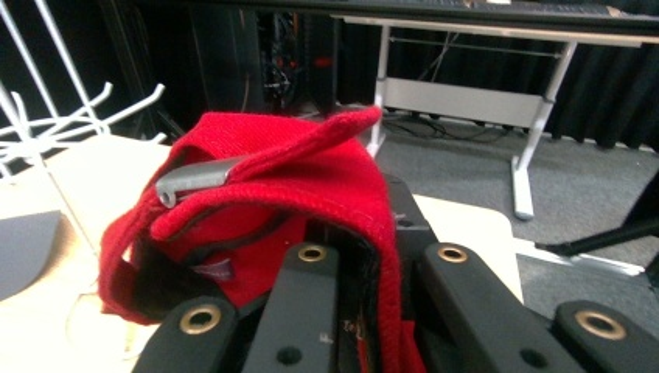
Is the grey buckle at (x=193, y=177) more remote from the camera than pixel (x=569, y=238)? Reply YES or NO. NO
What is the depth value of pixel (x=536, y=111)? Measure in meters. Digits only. 1.513
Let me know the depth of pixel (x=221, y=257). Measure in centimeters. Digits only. 13.7
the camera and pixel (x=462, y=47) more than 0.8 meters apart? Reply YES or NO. YES
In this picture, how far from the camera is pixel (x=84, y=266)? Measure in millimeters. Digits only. 419
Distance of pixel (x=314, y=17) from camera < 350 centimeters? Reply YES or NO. YES
